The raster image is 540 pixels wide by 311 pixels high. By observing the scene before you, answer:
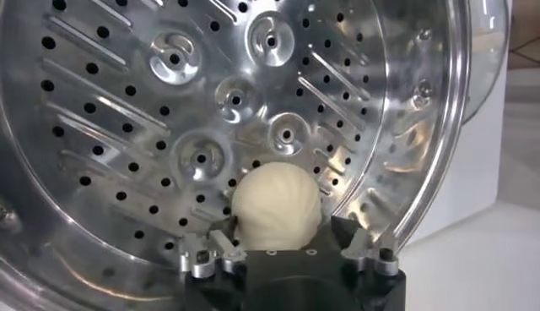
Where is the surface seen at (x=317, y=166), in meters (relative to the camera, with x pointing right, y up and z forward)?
(0.041, -0.005, 0.252)

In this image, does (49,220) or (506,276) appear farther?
(506,276)

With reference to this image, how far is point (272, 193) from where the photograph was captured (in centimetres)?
22.8

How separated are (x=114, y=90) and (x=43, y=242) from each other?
3.94 inches

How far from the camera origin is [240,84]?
21.0cm

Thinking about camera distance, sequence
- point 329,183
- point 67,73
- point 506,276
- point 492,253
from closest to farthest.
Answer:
1. point 67,73
2. point 329,183
3. point 506,276
4. point 492,253

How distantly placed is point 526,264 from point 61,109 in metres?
0.655

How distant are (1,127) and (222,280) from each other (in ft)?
0.509

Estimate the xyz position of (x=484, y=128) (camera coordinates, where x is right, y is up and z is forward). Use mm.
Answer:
(413, 63, 534)

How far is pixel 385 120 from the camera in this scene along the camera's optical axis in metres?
0.258

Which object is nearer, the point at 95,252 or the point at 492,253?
the point at 95,252

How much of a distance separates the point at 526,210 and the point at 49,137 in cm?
80.3

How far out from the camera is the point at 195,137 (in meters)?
0.207

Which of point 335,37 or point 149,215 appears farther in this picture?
point 335,37

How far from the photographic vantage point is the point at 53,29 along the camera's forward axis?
160 millimetres

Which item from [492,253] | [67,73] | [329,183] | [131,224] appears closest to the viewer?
[67,73]

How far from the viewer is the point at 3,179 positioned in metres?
0.156

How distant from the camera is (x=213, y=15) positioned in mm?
191

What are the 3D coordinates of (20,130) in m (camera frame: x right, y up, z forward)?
(-0.151, 0.018, 0.165)

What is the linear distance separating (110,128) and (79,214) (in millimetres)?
63

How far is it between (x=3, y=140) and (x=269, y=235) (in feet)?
0.591

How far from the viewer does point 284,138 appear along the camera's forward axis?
9.20 inches

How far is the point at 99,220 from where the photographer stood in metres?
0.194
